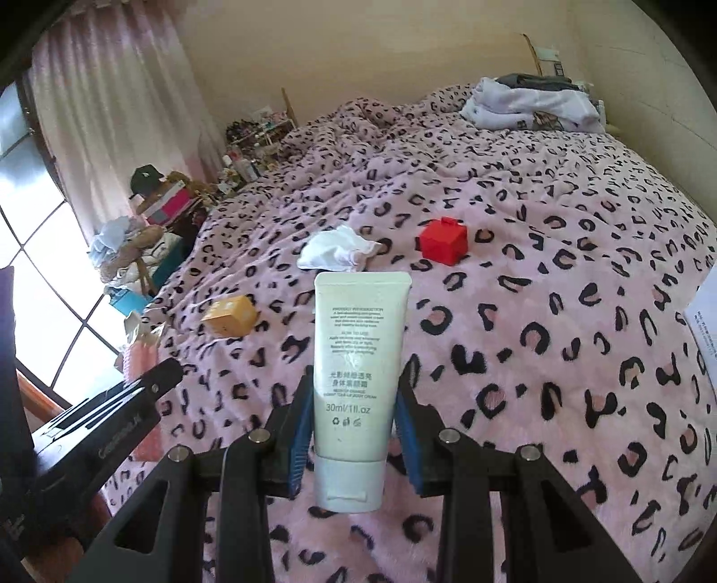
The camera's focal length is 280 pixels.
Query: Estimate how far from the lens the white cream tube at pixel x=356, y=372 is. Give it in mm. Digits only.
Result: 106
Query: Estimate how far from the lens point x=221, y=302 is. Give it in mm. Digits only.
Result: 415
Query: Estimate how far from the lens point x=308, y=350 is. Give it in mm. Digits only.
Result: 331
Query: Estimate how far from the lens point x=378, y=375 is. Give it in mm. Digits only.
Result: 106
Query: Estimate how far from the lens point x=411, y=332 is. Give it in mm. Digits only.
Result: 289
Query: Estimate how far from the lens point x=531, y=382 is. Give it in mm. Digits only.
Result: 204
